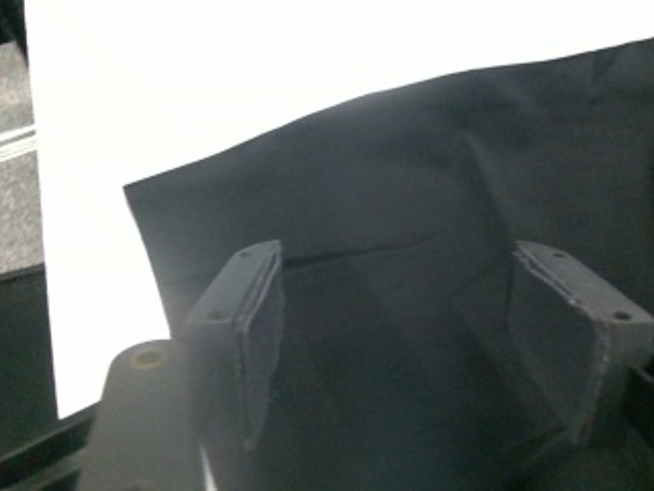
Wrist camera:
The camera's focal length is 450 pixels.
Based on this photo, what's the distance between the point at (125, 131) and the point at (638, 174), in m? about 0.197 m
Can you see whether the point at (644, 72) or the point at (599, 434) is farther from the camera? the point at (644, 72)
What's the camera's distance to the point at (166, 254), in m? about 0.157 m
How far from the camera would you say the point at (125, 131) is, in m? about 0.180 m
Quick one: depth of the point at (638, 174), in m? about 0.156 m
